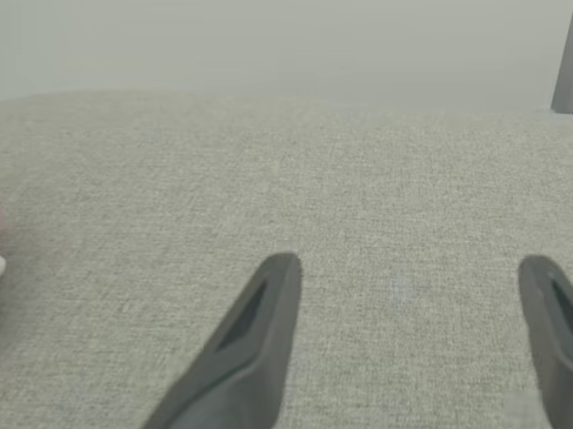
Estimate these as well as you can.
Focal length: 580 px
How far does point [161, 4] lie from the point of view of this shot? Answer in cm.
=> about 71.0 centimeters
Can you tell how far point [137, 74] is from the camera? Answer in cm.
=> about 76.8 centimeters
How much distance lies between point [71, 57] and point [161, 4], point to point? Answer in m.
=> about 0.143 meters
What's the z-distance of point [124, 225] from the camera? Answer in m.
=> about 0.287 meters
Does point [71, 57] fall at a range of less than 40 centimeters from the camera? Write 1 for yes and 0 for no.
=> 0
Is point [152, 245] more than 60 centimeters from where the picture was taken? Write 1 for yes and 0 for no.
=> 0
